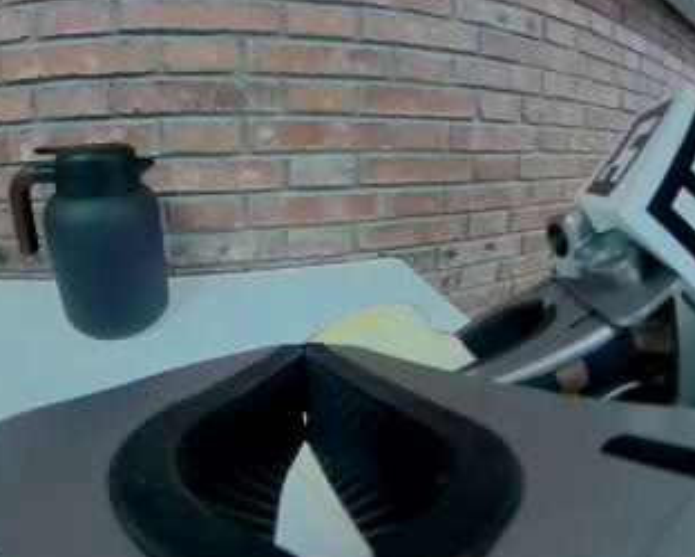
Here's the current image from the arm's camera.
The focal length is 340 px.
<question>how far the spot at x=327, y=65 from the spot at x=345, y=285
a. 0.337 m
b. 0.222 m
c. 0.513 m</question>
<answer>a</answer>
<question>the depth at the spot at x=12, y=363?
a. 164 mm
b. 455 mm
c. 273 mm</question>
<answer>c</answer>
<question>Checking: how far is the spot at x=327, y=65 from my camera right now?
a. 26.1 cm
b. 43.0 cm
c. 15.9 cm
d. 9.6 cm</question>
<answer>b</answer>
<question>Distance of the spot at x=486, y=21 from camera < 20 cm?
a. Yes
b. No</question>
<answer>b</answer>
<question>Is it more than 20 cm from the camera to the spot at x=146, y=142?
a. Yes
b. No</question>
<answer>a</answer>
